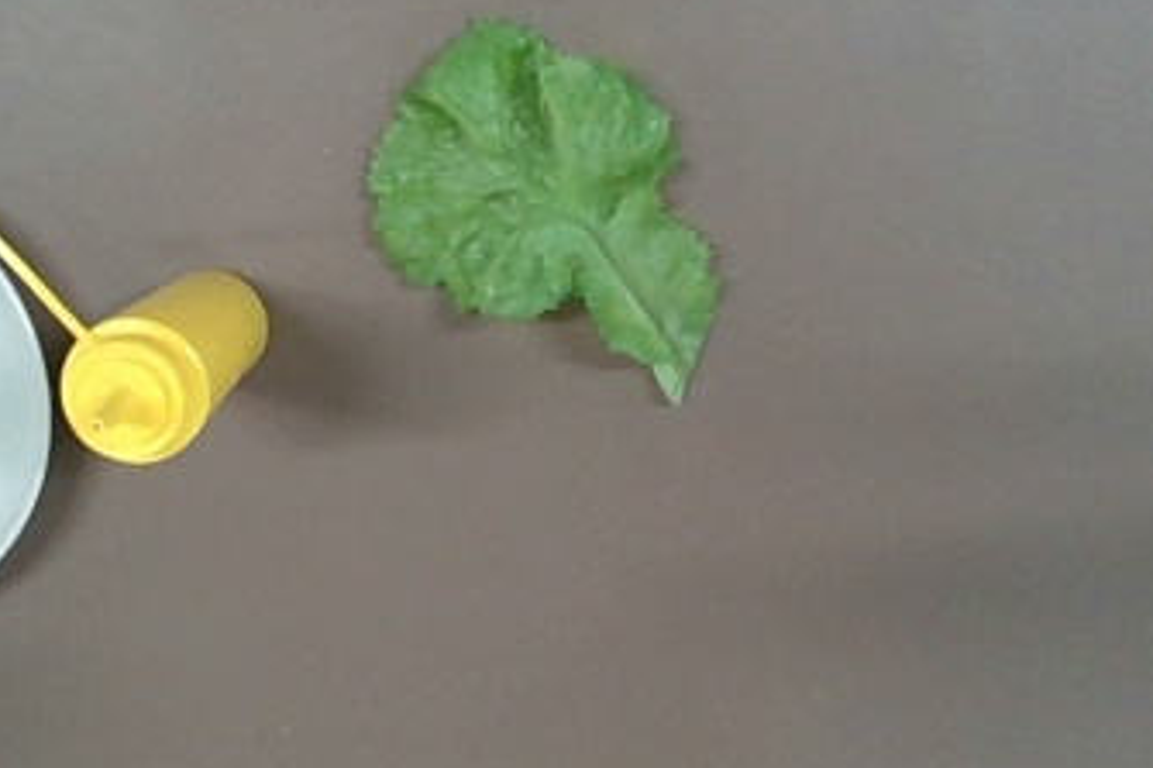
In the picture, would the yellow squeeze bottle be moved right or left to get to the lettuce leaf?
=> Right.
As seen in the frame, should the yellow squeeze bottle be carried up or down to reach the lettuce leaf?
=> Up.
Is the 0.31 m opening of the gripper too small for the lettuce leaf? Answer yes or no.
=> No.
